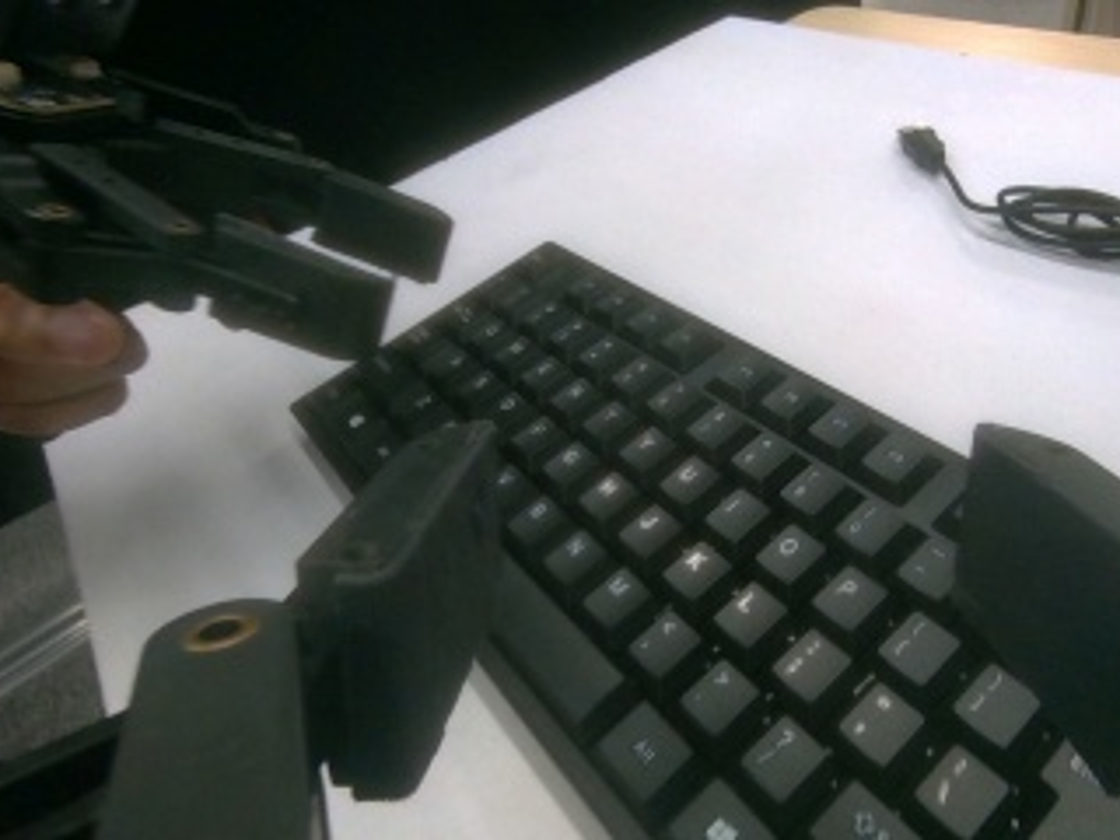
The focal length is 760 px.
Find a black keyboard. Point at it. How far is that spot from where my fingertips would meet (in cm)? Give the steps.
Where the fingertips would meet: at (720, 464), depth: about 11.2 cm
Black keyboard: at (736, 659), depth: about 17.6 cm
Forward = object depth - fingertip depth = 17.6 - 11.2 = 6.4 cm
Right of the fingertips: about 0.9 cm
Down from the fingertips: about 4.9 cm
Straight-line distance = sqrt(forward^2 + right^2 + down^2) = sqrt(6.4^2 + 0.9^2 + 4.9^2) = 8.1 cm
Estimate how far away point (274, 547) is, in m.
0.258
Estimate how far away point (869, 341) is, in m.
0.274
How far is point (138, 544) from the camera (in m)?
0.272
